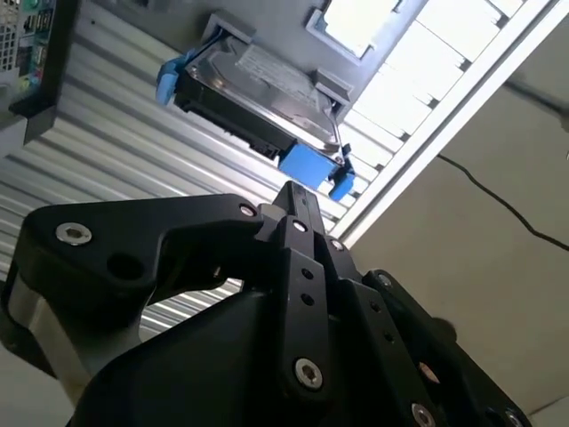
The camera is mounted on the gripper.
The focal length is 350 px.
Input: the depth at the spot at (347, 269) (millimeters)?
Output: about 113 mm
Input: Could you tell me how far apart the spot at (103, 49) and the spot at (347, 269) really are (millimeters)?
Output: about 316 mm
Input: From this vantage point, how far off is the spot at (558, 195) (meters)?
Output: about 1.281 m
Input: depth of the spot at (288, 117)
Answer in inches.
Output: about 7.7 in
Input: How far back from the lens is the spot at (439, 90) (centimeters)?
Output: about 32.2 cm
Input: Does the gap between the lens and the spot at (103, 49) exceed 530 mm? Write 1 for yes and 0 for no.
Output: 0
